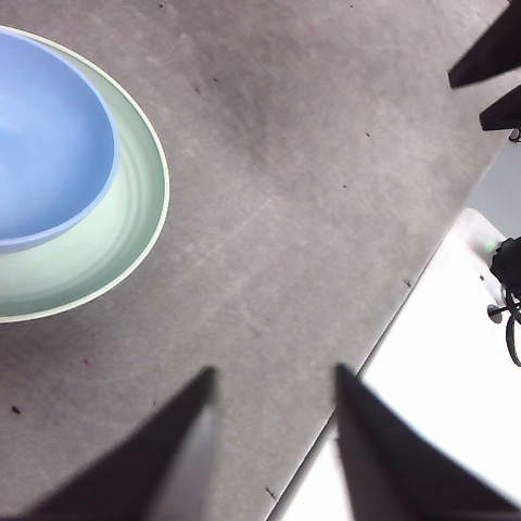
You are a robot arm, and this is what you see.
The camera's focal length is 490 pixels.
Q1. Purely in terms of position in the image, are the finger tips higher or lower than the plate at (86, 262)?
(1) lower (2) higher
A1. (1)

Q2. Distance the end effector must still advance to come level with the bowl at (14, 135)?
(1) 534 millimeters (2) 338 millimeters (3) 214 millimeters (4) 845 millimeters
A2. (3)

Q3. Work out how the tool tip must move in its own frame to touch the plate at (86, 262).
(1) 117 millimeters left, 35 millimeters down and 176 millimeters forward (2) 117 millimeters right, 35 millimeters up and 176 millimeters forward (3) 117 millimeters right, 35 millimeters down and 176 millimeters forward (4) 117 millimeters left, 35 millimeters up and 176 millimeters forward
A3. (1)

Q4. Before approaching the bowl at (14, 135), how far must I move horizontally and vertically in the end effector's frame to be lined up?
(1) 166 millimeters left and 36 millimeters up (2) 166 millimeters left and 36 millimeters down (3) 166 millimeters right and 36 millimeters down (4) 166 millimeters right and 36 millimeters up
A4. (1)

